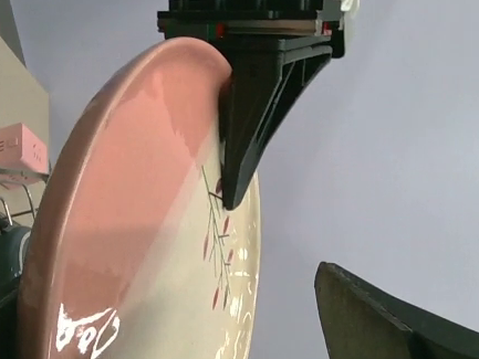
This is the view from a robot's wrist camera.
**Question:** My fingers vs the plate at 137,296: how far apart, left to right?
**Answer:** I'd say 1.7 centimetres left.

